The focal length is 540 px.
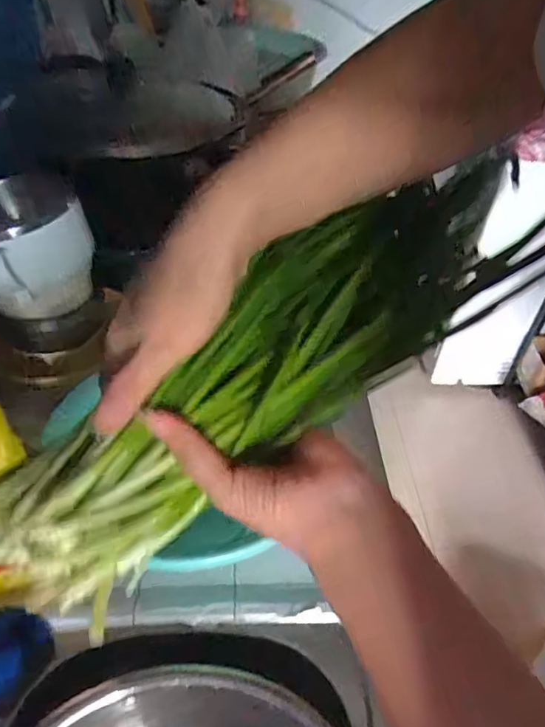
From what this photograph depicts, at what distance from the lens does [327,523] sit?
259 mm

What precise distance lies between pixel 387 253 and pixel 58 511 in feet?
0.813

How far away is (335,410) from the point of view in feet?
1.063

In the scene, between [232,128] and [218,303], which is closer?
[218,303]

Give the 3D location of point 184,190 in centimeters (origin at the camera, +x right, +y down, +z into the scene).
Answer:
(-11.8, -21.7, 80.2)

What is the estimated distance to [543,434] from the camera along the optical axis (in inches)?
60.39

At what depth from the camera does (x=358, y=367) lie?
1.062 ft

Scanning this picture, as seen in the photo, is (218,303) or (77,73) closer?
(218,303)

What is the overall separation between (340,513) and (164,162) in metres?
0.606

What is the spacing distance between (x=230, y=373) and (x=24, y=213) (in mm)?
470

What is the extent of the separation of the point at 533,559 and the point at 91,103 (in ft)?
4.948

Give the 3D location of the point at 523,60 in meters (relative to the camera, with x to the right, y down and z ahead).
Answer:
(0.131, -0.149, 0.316)

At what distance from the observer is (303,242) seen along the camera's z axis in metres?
0.346

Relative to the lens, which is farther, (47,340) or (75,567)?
(47,340)

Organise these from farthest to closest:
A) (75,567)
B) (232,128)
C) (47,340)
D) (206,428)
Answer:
(232,128), (47,340), (206,428), (75,567)

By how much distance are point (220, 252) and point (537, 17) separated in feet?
0.633

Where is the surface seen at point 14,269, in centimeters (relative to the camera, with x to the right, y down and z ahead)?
(-26.0, -8.4, 58.3)

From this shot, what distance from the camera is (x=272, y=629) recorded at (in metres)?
0.489

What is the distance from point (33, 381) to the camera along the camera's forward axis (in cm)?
62.4

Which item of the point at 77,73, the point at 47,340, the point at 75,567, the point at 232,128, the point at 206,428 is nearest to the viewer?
the point at 75,567

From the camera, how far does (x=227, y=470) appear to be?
0.286 meters

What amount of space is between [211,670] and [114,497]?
0.260 m

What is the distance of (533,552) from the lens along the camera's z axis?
1.467 metres
